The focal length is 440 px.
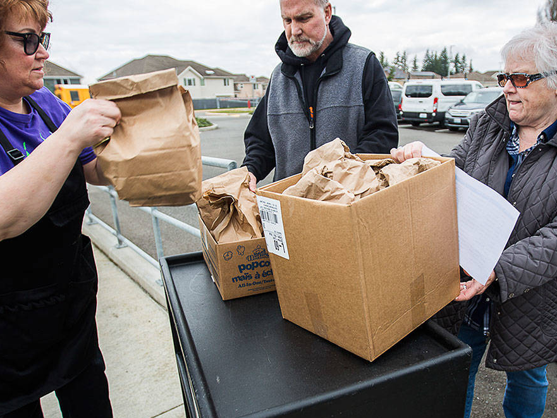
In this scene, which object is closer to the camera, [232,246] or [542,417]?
[232,246]

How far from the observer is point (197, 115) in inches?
1295

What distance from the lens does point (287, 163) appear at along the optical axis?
2.35 m

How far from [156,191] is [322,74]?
1353 millimetres

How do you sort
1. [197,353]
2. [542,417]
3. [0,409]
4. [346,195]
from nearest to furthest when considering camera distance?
[346,195] < [197,353] < [0,409] < [542,417]

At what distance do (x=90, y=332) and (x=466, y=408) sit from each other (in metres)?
1.68

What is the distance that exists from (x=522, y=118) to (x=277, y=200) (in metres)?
1.07

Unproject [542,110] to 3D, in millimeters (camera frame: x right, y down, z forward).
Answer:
(935, -349, 1548)

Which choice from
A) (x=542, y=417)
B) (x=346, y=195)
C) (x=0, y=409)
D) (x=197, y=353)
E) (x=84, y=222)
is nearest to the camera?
(x=346, y=195)

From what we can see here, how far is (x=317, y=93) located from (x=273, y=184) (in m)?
1.15

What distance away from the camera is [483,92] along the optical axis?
597 inches

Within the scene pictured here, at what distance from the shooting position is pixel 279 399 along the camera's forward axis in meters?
0.98

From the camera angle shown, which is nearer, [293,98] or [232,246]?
[232,246]

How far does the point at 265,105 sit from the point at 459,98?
16445mm

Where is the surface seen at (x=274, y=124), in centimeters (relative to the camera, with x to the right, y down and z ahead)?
(-2, -45, 237)

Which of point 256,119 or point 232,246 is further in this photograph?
point 256,119

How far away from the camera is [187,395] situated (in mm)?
1702

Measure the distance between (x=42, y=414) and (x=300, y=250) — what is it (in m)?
1.27

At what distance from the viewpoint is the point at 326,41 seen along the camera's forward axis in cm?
220

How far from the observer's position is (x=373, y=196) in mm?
936

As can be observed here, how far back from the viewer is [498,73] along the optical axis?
1.70 m

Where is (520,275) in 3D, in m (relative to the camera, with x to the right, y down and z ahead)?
(0.78, 0.21, 1.39)

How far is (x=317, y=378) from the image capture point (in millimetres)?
1041
